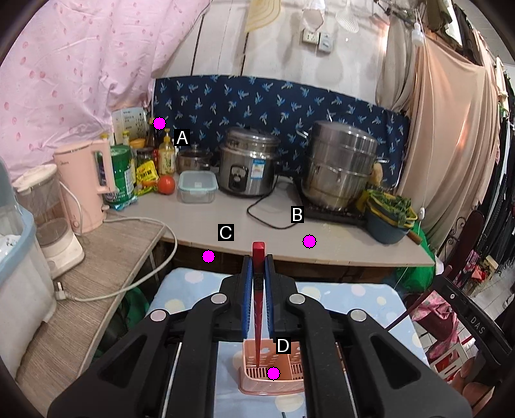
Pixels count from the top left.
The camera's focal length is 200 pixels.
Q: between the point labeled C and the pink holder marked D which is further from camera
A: The point labeled C.
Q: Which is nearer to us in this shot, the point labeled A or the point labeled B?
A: The point labeled B.
